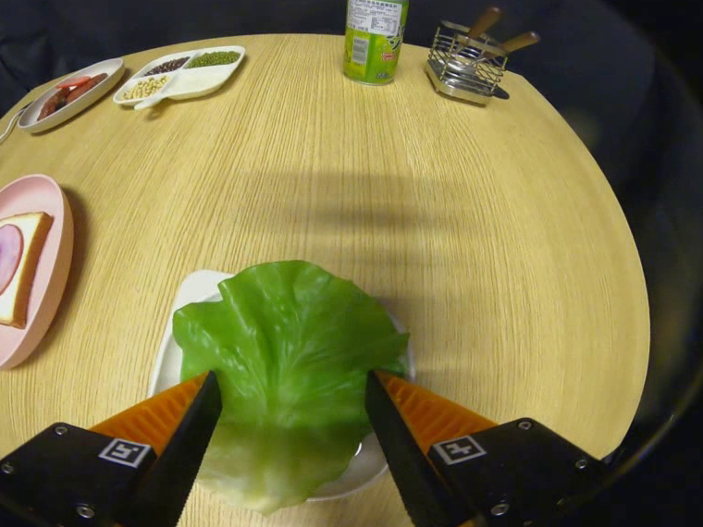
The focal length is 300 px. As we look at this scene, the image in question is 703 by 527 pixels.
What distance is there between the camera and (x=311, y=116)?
0.827 ft

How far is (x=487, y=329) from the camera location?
0.187 metres

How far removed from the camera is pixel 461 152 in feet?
0.835

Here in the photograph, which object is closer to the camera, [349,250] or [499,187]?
[349,250]

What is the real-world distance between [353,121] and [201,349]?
248mm

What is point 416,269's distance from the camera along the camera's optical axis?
199mm

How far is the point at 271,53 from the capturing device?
1.029 feet

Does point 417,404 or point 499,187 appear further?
point 499,187

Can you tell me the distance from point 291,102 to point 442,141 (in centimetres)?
15.4

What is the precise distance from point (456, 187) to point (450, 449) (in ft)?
0.717

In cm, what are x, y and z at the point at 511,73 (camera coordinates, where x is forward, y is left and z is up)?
(39.5, -32.6, 39.3)

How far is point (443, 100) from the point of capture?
29.1cm

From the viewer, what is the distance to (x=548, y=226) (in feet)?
0.773

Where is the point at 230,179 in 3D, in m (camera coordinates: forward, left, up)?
(0.211, 0.091, 0.074)

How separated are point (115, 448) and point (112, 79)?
0.490 meters

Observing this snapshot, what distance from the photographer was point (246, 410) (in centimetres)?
12.0

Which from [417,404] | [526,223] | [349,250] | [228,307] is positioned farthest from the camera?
[526,223]
